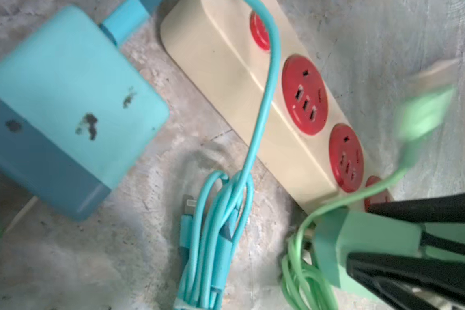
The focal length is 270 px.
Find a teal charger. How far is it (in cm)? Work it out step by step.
Pixel: (60, 117)
Edges: (7, 175), (121, 54)
Apparent size = sqrt((121 - 7)**2 + (175 - 54)**2) = 166 px
Physical size ~ 4.7 cm
Distance from the camera = focal length * physical size / apparent size = 270 * 4.7 / 166 = 7.6 cm
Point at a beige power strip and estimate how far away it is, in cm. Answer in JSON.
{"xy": [214, 39], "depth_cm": 11.1}
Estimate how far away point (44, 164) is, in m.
0.07
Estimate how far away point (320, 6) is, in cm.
20.5
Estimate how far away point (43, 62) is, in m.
0.07
